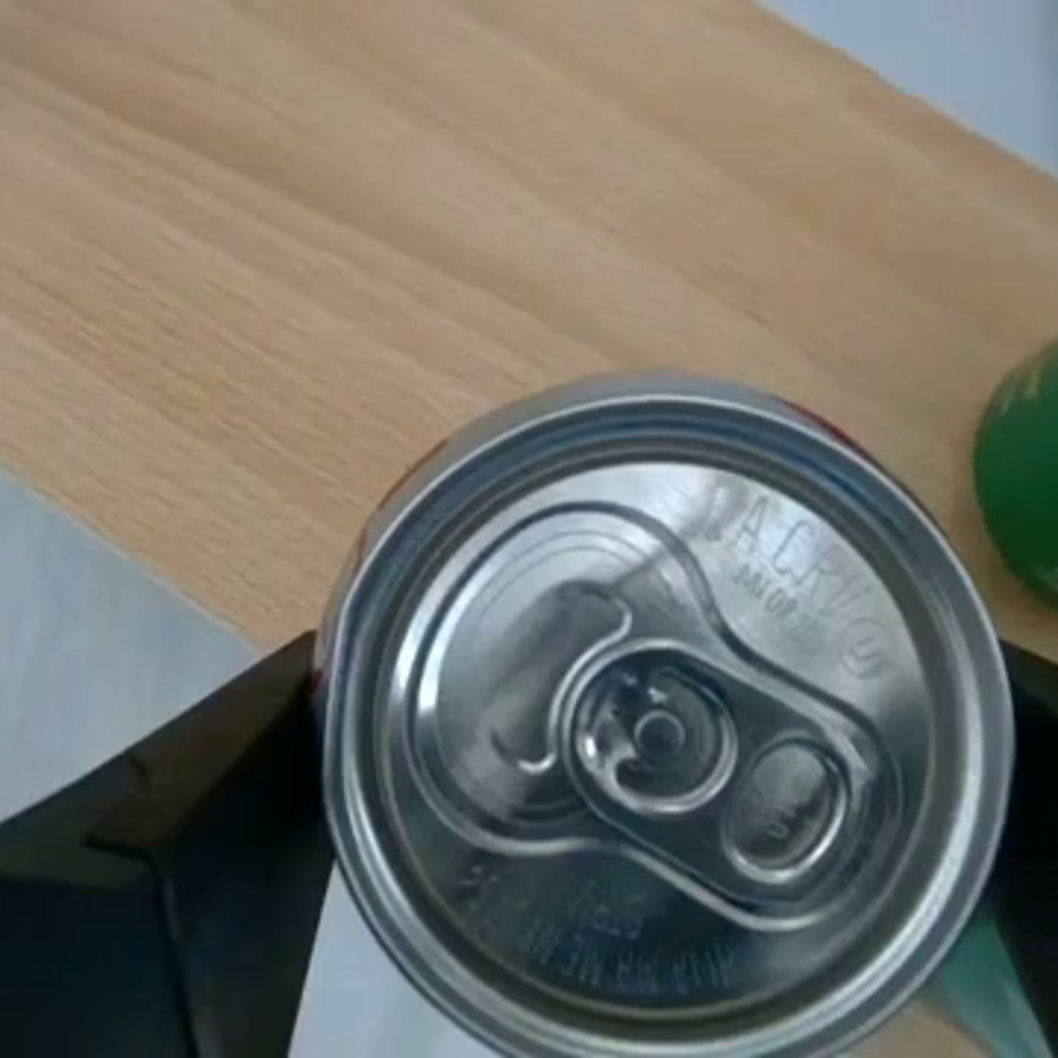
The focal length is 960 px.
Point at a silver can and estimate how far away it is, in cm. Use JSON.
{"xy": [671, 709], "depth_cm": 7.7}
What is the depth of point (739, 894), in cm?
7.7
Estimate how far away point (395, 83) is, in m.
0.228
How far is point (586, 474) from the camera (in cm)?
7.9
